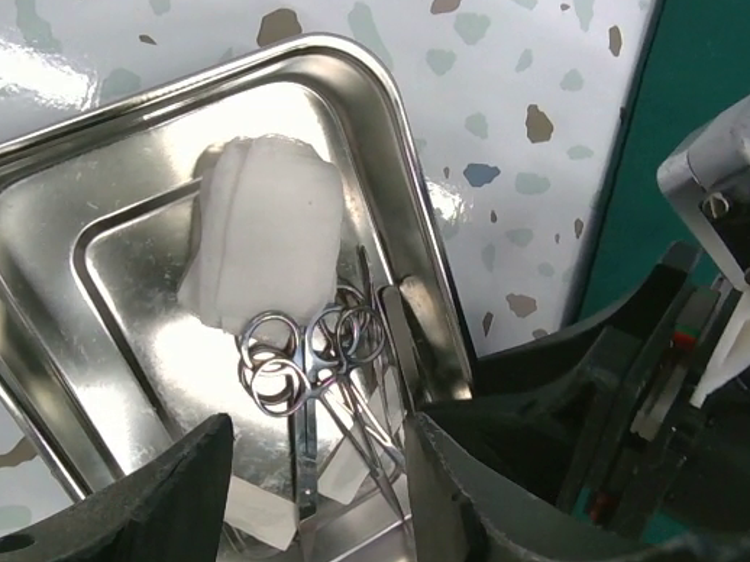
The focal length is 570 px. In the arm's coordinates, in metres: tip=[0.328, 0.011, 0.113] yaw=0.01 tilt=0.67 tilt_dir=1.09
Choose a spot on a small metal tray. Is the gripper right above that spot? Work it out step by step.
Small metal tray: pixel (49, 236)
Spot straight below the gripper: (249, 331)
Offset right in the image ~ -0.070 m
Offset up in the image ~ 0.040 m
Image right, in the arm's axes = (cos(yaw), sin(yaw)) = (cos(0.01), sin(0.01)) = (1.000, 0.010)
Image up, in the arm's axes = (-sin(yaw), cos(yaw)) = (-0.010, 1.000)
Move = offset right * image right + offset up * image up = -0.070 * (1.000, 0.010) + 0.040 * (-0.010, 1.000) = (-0.070, 0.039) m
New position = tip + move = (0.328, 0.011) + (-0.070, 0.039) = (0.258, 0.050) m
Length of the move = sqrt((-0.070)**2 + 0.039**2) = 0.080 m
Lined up (within 0.02 m)? 0.080 >= 0.02, so no
